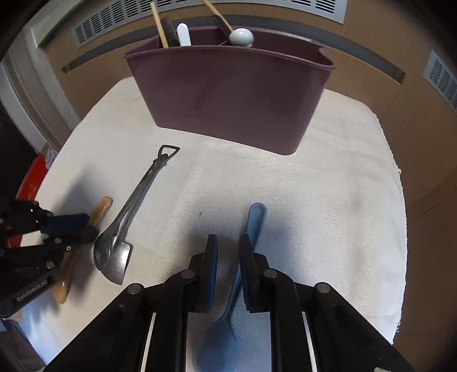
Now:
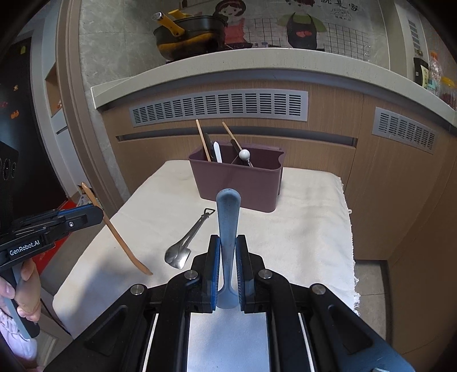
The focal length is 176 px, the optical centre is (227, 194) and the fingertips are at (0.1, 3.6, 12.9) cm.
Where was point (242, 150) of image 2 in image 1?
[237, 31]
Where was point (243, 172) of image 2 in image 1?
[241, 65]
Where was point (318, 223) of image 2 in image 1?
[370, 187]
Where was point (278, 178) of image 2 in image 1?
[323, 82]
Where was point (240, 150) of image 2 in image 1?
[232, 31]
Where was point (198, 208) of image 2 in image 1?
[151, 147]
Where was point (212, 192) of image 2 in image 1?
[176, 113]
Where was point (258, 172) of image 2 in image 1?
[275, 61]
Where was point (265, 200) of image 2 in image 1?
[285, 130]
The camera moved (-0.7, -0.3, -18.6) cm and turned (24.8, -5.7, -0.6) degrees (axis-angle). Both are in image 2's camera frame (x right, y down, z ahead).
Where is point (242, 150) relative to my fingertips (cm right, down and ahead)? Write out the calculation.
In image 1: (237, 31)
Lens distortion: too large to triangulate
Depth ≈ 34.2 cm
Right of the camera = (x − centre x) × depth / focal length = (242 − 227) × 34.2 / 176 = 2.9 cm
Down from the camera = (y − centre y) × depth / focal length = (150 − 194) × 34.2 / 176 = -8.6 cm
From the fingertips = (right, down, depth) − fingertips = (2.9, -8.6, 34.2) − (0.1, 3.6, 12.9) = (2.8, -12.2, 21.3) cm
Between the fingers? no
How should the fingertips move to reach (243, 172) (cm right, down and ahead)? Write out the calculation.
In image 1: (241, 65)
Lens distortion: too large to triangulate
Depth ≈ 31.2 cm
Right of the camera = (x − centre x) × depth / focal length = (243 − 227) × 31.2 / 176 = 2.8 cm
Down from the camera = (y − centre y) × depth / focal length = (172 − 194) × 31.2 / 176 = -3.9 cm
From the fingertips = (right, down, depth) − fingertips = (2.8, -3.9, 31.2) − (0.1, 3.6, 12.9) = (2.7, -7.5, 18.3) cm
Between the fingers? no
